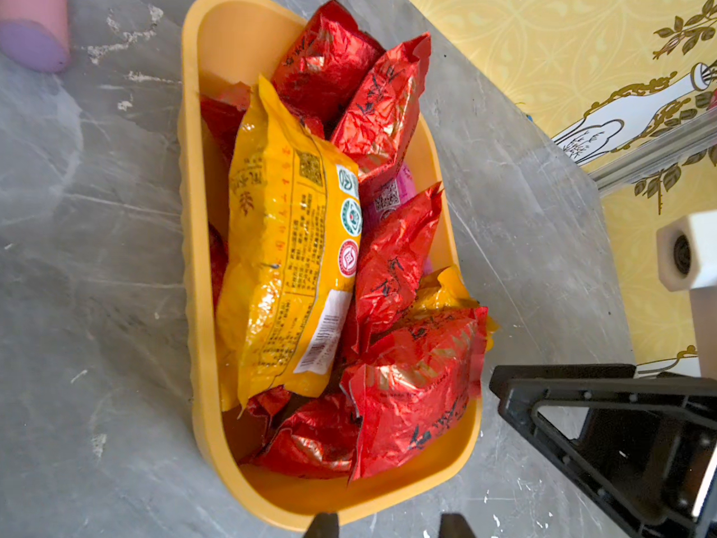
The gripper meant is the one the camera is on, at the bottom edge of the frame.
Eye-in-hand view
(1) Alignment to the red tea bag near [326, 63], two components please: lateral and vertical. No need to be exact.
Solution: Translate 3 centimeters left and 11 centimeters up.
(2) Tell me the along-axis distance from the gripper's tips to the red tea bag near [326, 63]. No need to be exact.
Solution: Approximately 17 centimeters.
